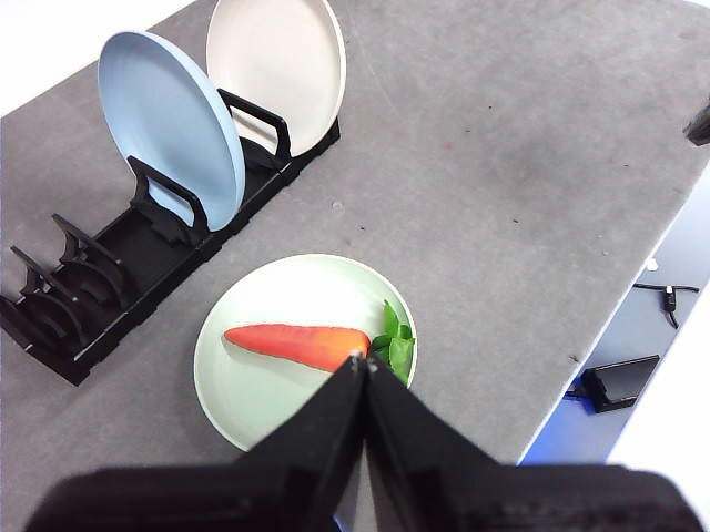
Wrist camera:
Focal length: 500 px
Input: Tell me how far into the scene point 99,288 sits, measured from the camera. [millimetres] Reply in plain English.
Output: Point 99,288 has a depth from the camera of 512 mm.
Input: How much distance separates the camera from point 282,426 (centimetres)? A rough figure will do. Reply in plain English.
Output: Along the camera's viewing axis, point 282,426 is 9 cm out.
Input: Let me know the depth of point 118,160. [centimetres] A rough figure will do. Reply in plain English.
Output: Point 118,160 appears at a camera distance of 65 cm.
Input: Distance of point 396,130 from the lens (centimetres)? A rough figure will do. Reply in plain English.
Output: Relative to the camera, point 396,130 sits at a depth of 64 cm.
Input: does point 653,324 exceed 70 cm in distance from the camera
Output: Yep.
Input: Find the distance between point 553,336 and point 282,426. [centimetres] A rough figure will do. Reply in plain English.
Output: Going straight from point 553,336 to point 282,426 covers 43 cm.
